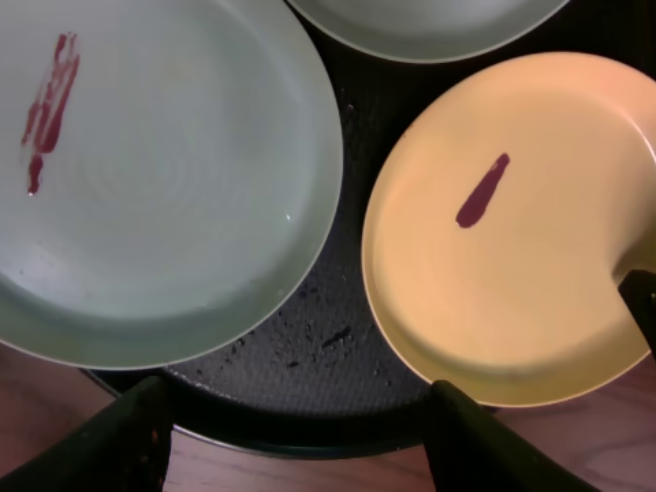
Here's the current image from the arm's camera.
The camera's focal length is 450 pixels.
Operator: Which has more distance from the camera: the point at (282, 198) or the point at (465, 361)?
Robot: Of the point at (465, 361) and the point at (282, 198), the more remote from the camera is the point at (465, 361).
Operator: Which has more distance from the camera: the point at (297, 384) or the point at (558, 446)?
Robot: Of the point at (558, 446) and the point at (297, 384), the more remote from the camera is the point at (558, 446).
Operator: Which has more distance from the camera: the point at (48, 114) or the point at (545, 64)?
Robot: Of the point at (545, 64) and the point at (48, 114), the more remote from the camera is the point at (545, 64).
Operator: Camera distance of the point at (118, 209)?
Robot: The point at (118, 209) is at a depth of 19.9 centimeters.
Operator: Judging from the image, how far is the point at (545, 64) from the point at (297, 384)?
Robot: As the crow flies, the point at (545, 64) to the point at (297, 384) is 21.3 centimeters.
